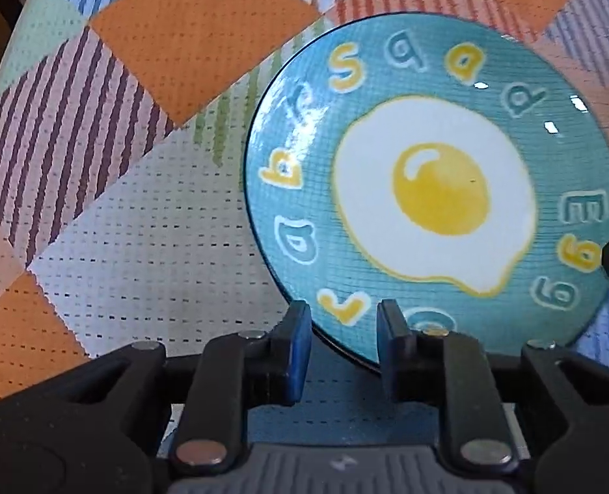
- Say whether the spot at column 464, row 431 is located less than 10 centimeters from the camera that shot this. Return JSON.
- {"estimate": true}
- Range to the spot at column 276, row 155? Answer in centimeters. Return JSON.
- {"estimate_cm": 22.9}
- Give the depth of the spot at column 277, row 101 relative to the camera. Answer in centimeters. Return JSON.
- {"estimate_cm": 22.7}
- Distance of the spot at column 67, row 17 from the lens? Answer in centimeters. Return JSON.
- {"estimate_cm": 29.5}
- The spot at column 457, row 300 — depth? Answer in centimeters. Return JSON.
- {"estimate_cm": 22.6}
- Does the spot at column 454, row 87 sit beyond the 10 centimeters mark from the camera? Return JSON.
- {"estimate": true}
